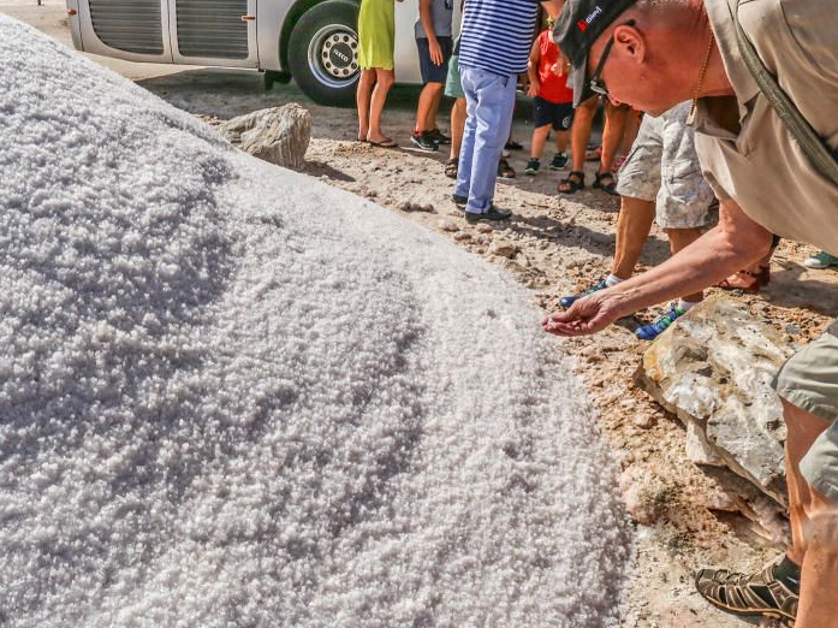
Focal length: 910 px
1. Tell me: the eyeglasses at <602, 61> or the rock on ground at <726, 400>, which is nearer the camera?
the eyeglasses
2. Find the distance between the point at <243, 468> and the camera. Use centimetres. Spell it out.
one hundred sixty centimetres
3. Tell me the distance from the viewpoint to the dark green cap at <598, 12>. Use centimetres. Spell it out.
one hundred fifty-two centimetres
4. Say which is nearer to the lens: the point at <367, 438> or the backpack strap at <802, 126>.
the backpack strap at <802, 126>
